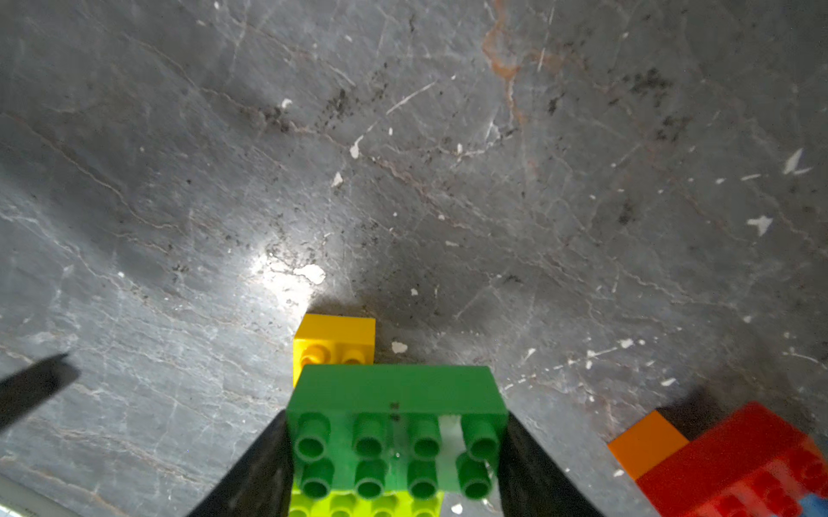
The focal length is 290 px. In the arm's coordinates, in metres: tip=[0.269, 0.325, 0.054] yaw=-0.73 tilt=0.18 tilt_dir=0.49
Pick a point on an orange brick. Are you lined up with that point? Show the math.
Orange brick: pixel (651, 440)
Going straight down, the gripper lands at: (402, 424)
Gap right in the image: about 0.133 m
Gap up in the image: about -0.053 m
Image right, in the arm's axes = (cos(yaw), sin(yaw)) = (cos(-0.73), sin(-0.73)) = (0.745, -0.667)
Image up, in the arm's axes = (-sin(yaw), cos(yaw)) = (0.667, 0.745)
Move = gap right * image right + gap up * image up = 0.133 * (0.745, -0.667) + (-0.053) * (0.667, 0.745) = (0.064, -0.128) m
Target = tip + move = (0.269, 0.325) + (0.064, -0.128) = (0.333, 0.197) m
Length of the move = sqrt(0.064^2 + (-0.128)^2) = 0.143 m
Lined up (within 0.02 m)? 0.143 >= 0.02, so no
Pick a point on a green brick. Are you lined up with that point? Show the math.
Green brick: pixel (392, 428)
Going straight down, the gripper lands at: (402, 424)
Gap right in the image: about -0.003 m
Gap up in the image: about 0.004 m
Image right, in the arm's axes = (cos(yaw), sin(yaw)) = (cos(-0.73), sin(-0.73)) = (0.745, -0.667)
Image up, in the arm's axes = (-sin(yaw), cos(yaw)) = (0.667, 0.745)
Move = gap right * image right + gap up * image up = -0.003 * (0.745, -0.667) + 0.004 * (0.667, 0.745) = (0.000, 0.005) m
Target = tip + move = (0.269, 0.325) + (0.000, 0.005) = (0.269, 0.330) m
Length of the move = sqrt(0.000^2 + 0.005^2) = 0.005 m
Lined up (within 0.02 m)? 0.005 < 0.02, so yes
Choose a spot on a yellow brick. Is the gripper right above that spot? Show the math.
Yellow brick: pixel (332, 340)
Going straight down, the gripper lands at: (402, 424)
Gap right in the image: about -0.025 m
Gap up in the image: about 0.015 m
Image right, in the arm's axes = (cos(yaw), sin(yaw)) = (cos(-0.73), sin(-0.73)) = (0.745, -0.667)
Image up, in the arm's axes = (-sin(yaw), cos(yaw)) = (0.667, 0.745)
Move = gap right * image right + gap up * image up = -0.025 * (0.745, -0.667) + 0.015 * (0.667, 0.745) = (-0.009, 0.028) m
Target = tip + move = (0.269, 0.325) + (-0.009, 0.028) = (0.260, 0.353) m
Length of the move = sqrt((-0.009)^2 + 0.028^2) = 0.029 m
Lined up (within 0.02 m)? 0.029 >= 0.02, so no
